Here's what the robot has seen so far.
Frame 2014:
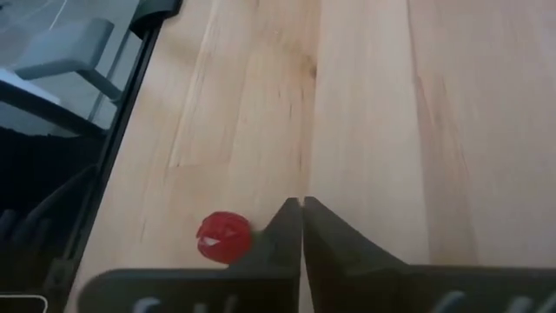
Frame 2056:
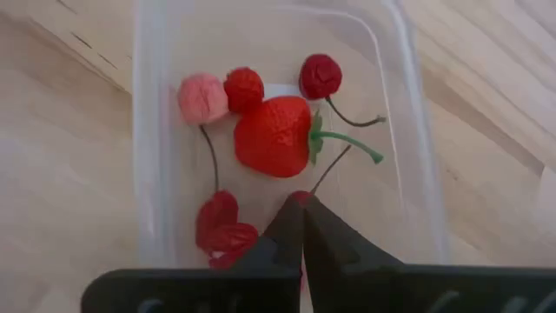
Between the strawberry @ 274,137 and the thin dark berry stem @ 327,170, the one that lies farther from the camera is the thin dark berry stem.
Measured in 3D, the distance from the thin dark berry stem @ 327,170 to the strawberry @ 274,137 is 5.5 cm.
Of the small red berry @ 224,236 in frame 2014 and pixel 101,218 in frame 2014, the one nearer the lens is the small red berry @ 224,236 in frame 2014.
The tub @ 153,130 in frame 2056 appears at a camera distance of 15.2 cm.
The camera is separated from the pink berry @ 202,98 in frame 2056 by 13.7 cm.
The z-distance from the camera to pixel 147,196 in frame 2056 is 14.6 cm.
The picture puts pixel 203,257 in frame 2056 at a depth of 14.8 cm.
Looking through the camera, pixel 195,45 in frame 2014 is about 22.2 cm away.
